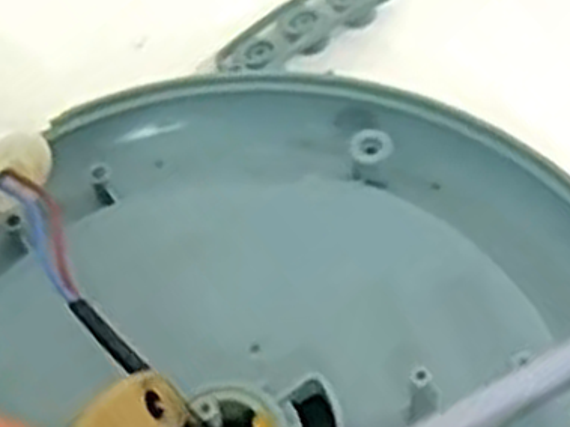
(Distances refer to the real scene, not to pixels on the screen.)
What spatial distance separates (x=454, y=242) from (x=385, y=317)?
0.101ft

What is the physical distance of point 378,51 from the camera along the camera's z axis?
410mm

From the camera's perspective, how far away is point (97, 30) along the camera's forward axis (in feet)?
1.388

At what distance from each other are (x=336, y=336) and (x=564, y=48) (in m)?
0.142

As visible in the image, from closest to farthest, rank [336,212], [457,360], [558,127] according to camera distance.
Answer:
[457,360]
[336,212]
[558,127]

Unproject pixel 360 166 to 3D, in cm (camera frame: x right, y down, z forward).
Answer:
(2.2, -1.4, 35.7)

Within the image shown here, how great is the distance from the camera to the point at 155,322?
0.337 metres

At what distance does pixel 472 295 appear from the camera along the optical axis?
1.078ft

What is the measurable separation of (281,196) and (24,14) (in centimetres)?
13.2

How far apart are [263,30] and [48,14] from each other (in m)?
0.079

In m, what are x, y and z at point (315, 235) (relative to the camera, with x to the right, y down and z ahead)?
(0.009, 0.006, 0.349)

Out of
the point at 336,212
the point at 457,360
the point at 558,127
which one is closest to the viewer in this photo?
the point at 457,360

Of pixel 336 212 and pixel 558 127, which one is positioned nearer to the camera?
pixel 336 212

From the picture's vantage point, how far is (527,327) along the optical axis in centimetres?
32.0

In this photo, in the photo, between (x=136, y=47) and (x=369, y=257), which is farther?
(x=136, y=47)

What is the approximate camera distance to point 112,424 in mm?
216

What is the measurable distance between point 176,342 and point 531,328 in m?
0.095

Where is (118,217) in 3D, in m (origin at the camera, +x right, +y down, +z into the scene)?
(-0.049, 0.001, 0.362)

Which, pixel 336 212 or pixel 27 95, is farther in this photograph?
pixel 27 95

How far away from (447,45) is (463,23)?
1.1cm

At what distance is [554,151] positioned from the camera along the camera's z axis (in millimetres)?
385

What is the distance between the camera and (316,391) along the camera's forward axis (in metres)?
0.316

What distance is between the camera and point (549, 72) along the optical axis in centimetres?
39.9
